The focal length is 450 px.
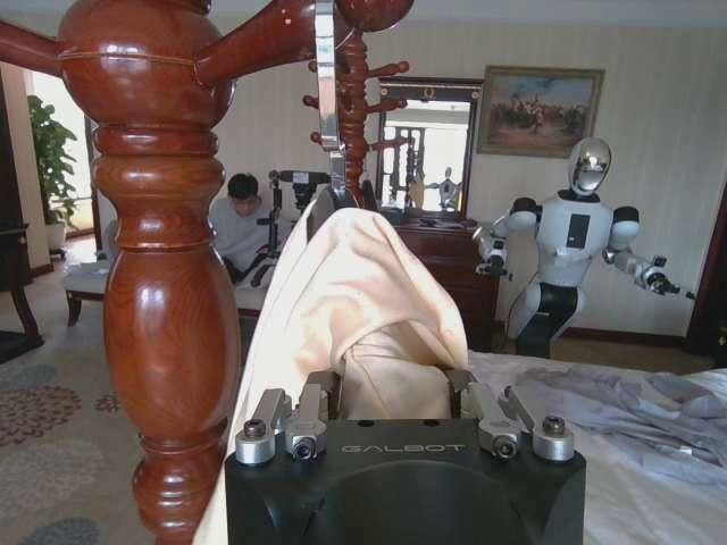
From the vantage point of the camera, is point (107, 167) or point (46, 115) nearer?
point (107, 167)

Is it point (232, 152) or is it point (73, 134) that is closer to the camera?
point (232, 152)

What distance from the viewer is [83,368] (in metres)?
2.668

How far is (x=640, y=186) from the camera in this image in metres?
3.253

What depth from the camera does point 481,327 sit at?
3184 millimetres

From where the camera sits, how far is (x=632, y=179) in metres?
3.248

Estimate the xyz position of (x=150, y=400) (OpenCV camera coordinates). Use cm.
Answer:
(-13.0, 7.4, 26.9)

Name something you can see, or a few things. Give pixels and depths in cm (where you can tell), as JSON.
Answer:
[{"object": "clothes hanger", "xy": [331, 114]}, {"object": "wooden coat stand", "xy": [165, 285], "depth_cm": 26.3}]

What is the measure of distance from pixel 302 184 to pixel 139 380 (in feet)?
5.545

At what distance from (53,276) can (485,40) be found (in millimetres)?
4459

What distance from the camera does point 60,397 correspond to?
234.6cm

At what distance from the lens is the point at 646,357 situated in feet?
10.773

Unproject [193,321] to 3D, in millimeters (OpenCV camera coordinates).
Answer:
(-104, 26, 269)

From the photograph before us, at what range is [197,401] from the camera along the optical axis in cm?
27.8

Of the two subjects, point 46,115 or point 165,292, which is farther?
point 46,115

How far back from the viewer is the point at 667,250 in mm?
3337

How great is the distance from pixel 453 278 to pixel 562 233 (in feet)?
4.293

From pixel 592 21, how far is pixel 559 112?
2.016ft
